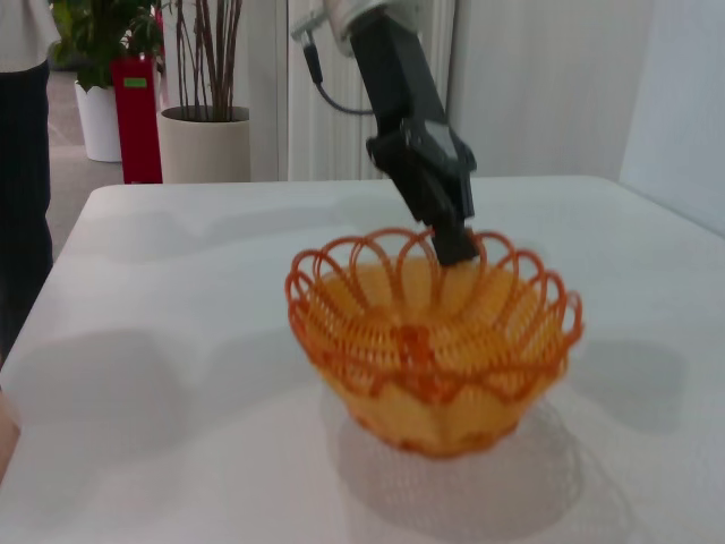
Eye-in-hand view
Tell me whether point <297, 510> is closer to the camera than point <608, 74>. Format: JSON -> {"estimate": true}
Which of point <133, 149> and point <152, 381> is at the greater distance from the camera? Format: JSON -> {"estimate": "point <133, 149>"}
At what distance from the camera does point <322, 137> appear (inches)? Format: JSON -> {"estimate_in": 70.7}
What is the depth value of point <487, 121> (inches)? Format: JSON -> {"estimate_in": 59.0}
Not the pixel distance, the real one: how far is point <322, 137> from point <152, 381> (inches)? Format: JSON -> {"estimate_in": 57.8}
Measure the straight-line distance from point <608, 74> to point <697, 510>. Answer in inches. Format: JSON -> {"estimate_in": 30.3}
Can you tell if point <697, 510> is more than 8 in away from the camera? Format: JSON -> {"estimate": true}
